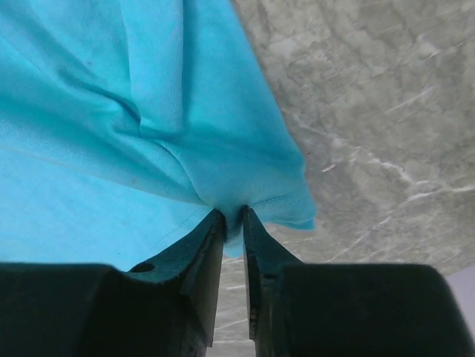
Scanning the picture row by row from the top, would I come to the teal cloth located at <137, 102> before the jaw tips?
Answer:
Yes
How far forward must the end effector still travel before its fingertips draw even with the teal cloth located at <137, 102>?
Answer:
0.029 meters
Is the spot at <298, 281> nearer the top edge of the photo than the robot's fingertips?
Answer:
No
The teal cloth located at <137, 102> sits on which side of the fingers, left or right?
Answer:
Left
